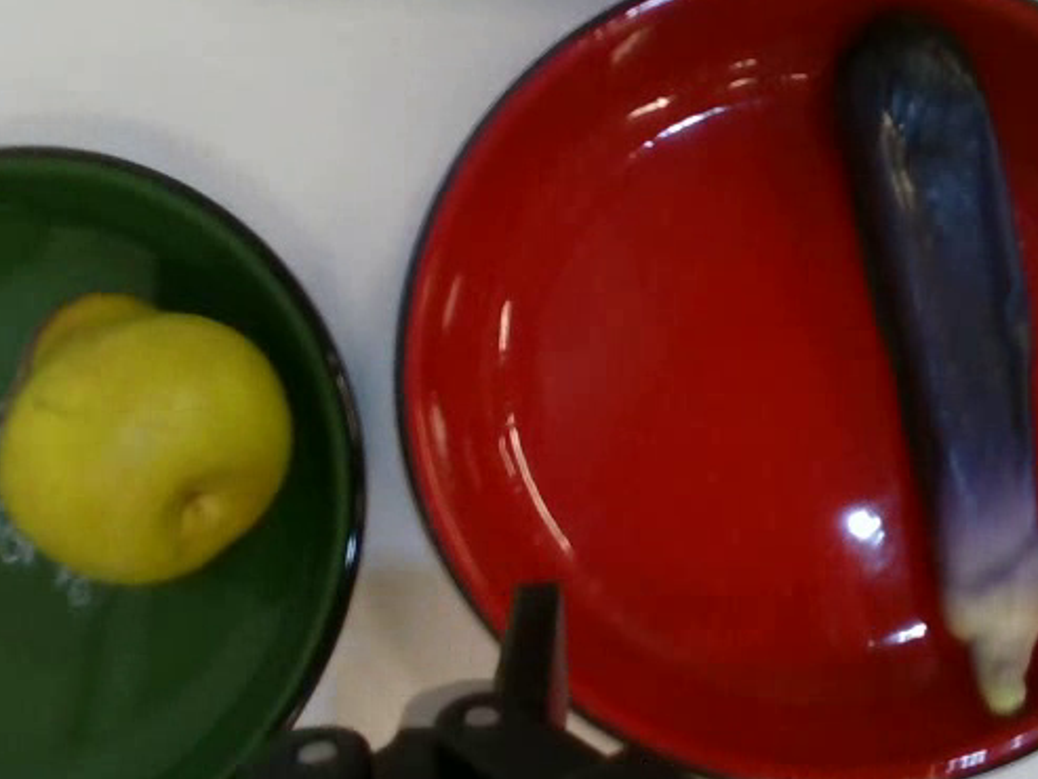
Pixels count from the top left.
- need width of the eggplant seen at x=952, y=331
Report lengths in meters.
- roughly 0.039 m
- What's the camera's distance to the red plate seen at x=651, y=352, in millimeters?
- roughly 396 mm
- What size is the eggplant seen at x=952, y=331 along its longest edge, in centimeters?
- roughly 19.3 cm
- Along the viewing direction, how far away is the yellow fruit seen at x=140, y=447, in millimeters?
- roughly 345 mm
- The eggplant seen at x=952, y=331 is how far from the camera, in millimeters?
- roughly 366 mm
